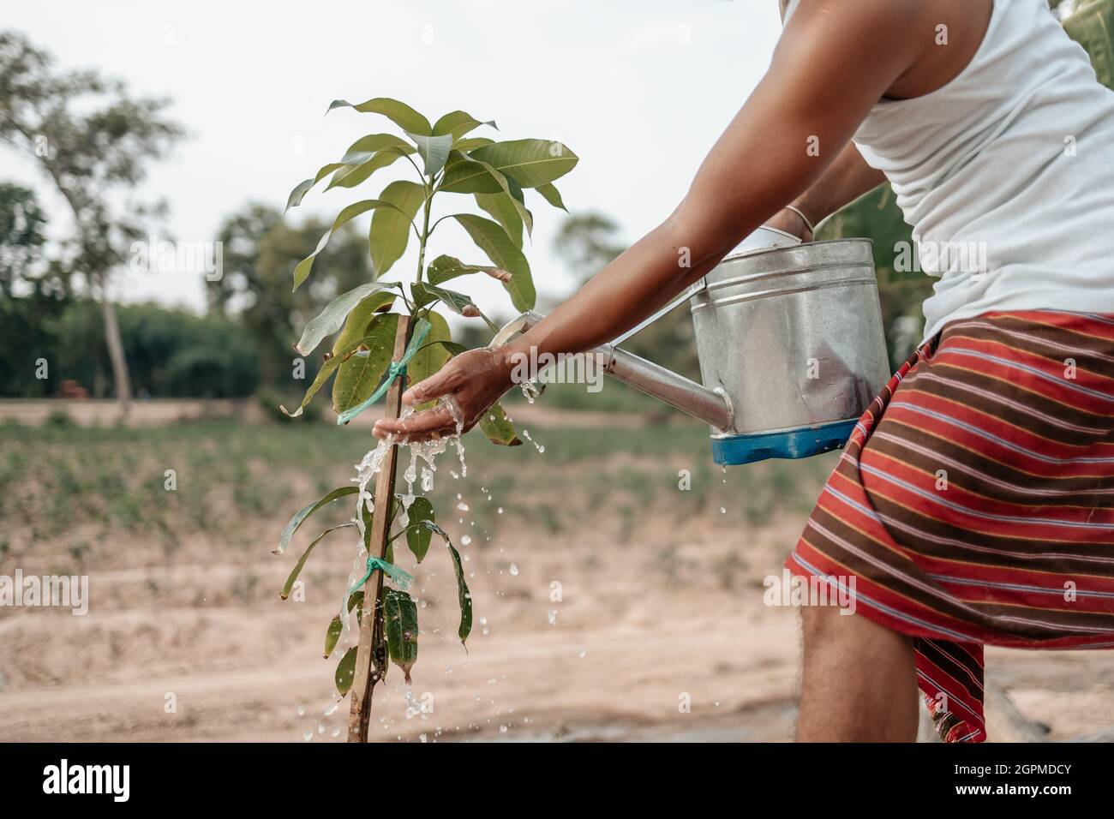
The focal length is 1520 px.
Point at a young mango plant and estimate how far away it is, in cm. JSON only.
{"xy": [427, 325], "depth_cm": 175.7}
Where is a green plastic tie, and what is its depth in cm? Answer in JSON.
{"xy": [390, 373], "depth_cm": 173.3}
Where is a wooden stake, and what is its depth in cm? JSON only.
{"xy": [378, 549], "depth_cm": 176.0}
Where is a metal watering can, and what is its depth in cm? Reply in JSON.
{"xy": [769, 348], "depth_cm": 179.8}
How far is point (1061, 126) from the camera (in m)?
1.478
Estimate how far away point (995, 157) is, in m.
1.491
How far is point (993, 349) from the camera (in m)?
1.475
